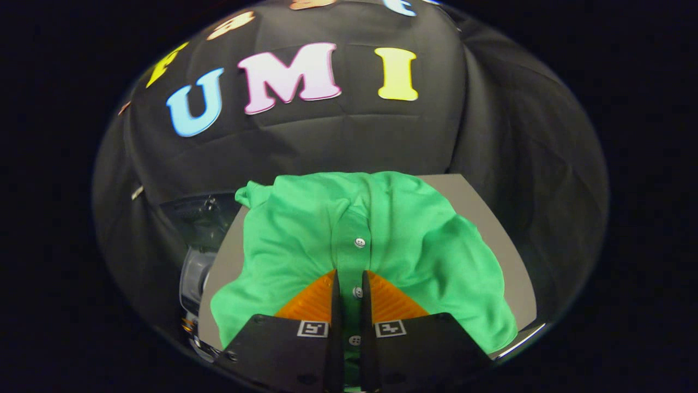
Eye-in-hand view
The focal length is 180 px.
Of the point at 348,78 and the point at 373,295, nearest the camera position is the point at 373,295.
The vector from the point at 385,325 to the point at 373,295 has a length of 4.0 cm.
The distance between the lens and the point at 385,325 is 6.5 cm.
As far as I can tell, the point at 318,265 is 15.0 cm from the camera.
Between the point at 355,90 and the point at 478,224, the nearer to the camera turns out to be the point at 478,224.
Measured from the camera, the point at 415,166 is 75.8 cm away.
